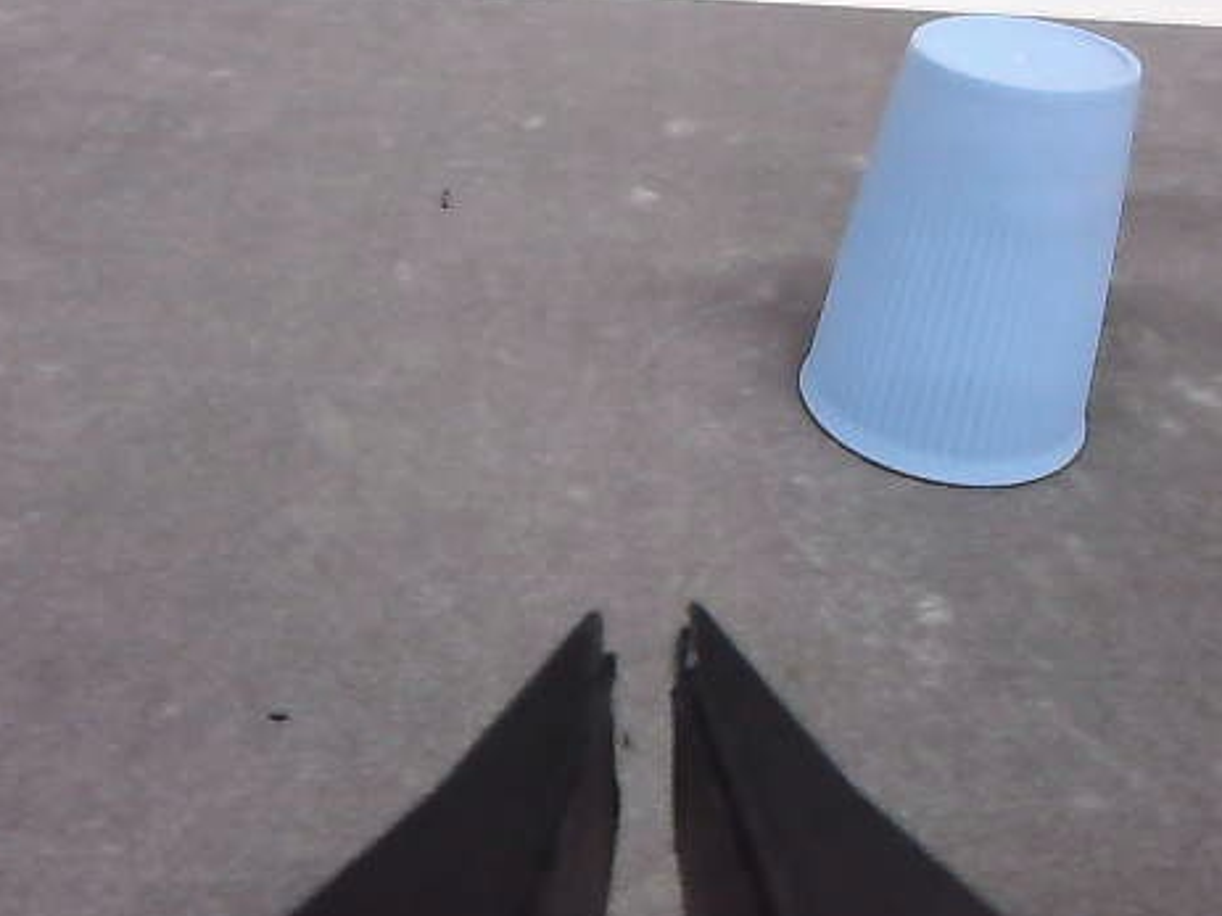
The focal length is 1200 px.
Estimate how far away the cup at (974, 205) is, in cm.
32.2
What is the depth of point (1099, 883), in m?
0.232
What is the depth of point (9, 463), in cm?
31.4
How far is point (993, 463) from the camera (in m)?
0.330
